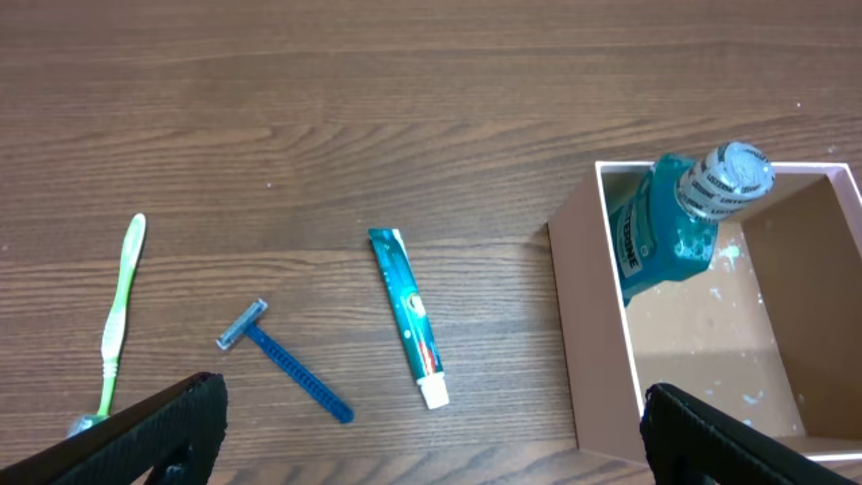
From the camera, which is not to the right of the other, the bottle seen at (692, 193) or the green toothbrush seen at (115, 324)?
The green toothbrush.
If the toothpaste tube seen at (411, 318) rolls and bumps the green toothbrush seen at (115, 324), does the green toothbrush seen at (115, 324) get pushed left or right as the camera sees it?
Left.
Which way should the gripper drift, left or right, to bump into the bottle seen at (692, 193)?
Right.
